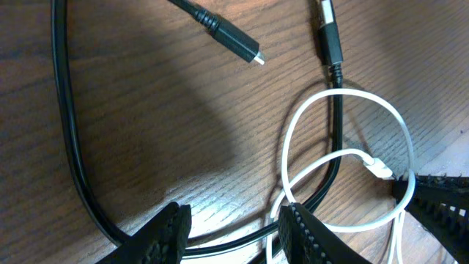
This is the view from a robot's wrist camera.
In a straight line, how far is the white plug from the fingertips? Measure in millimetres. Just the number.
122

